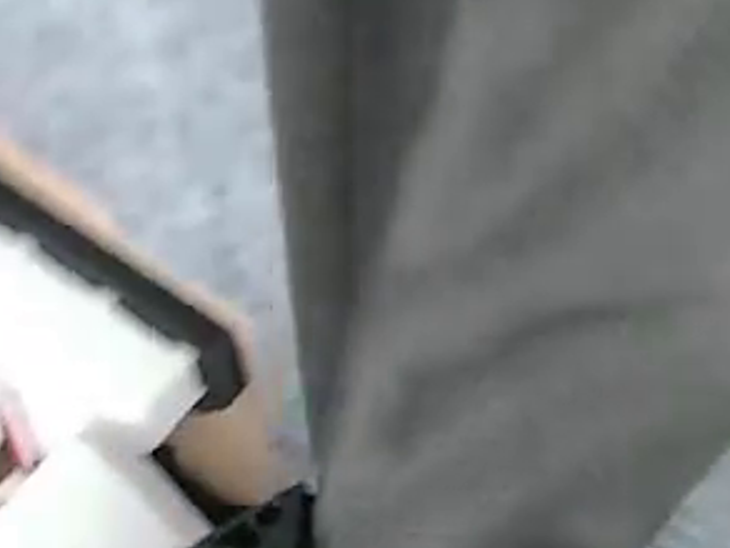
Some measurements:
[request] The surface at (x=153, y=3) closer than the surface at (x=163, y=539)?
A. No
B. Yes
[reply] B. Yes
[request] Let me know the depth of the surface at (x=303, y=71).
A. 10.3 inches
B. 5.0 inches
[reply] B. 5.0 inches
[request] Report the depth value at the surface at (x=568, y=141).
A. 4.5 inches
B. 9.0 inches
[reply] A. 4.5 inches
[request] I want to know how far the surface at (x=191, y=424) is from the camera.
A. 13.9 inches
B. 4.3 inches
C. 7.7 inches
[reply] C. 7.7 inches
[request] From the camera, how far is the surface at (x=111, y=524)?
A. 7.1 inches
B. 61.9 inches
C. 14.6 inches
D. 30.0 inches
[reply] A. 7.1 inches
[request] For this image, determine the depth of the surface at (x=636, y=78).
A. 2.3 inches
B. 15.2 inches
C. 4.3 inches
D. 8.1 inches
[reply] C. 4.3 inches
